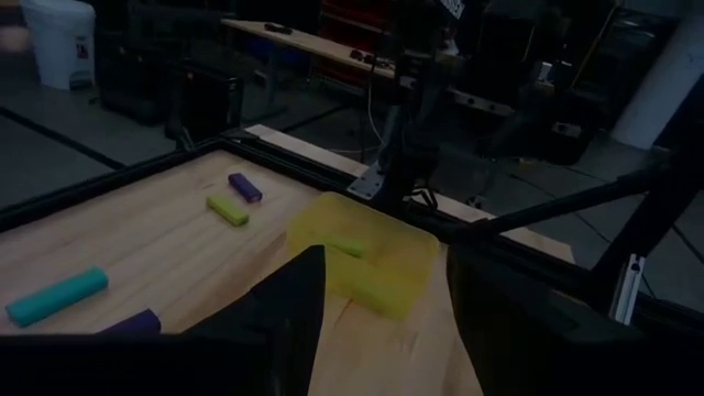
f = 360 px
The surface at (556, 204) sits 0.5 m from the camera.
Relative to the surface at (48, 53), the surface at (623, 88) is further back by 1.7 m.
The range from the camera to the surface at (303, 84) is 4.3 m.
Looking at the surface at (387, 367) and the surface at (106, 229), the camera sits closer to the surface at (387, 367).
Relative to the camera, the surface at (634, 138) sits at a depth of 4.5 m.
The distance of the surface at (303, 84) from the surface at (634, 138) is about 4.2 m.
